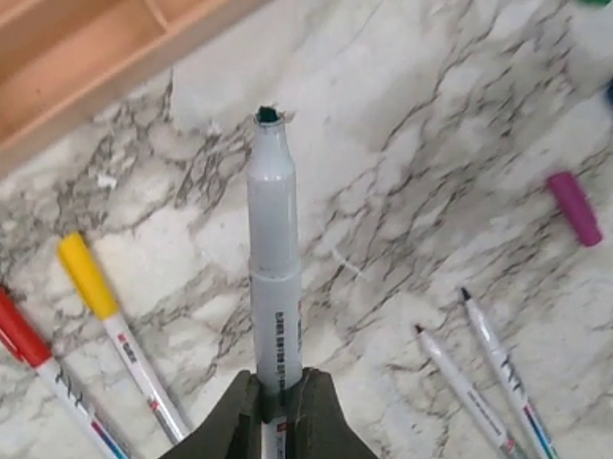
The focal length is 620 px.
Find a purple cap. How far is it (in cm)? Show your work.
Pixel: (564, 185)
Edges: (556, 174), (598, 243)
Apparent size = √((598 − 556)² + (243 − 174)²) = 81 px
Actual size ≈ 4.2 cm
Depth = focal length × actual size ÷ apparent size = 620 × 4.2 ÷ 81 = 32.1 cm
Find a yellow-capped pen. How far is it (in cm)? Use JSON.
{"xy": [75, 257], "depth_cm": 28.1}
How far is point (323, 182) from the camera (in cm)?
29.9
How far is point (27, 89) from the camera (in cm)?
26.5
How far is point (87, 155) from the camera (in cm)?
28.4
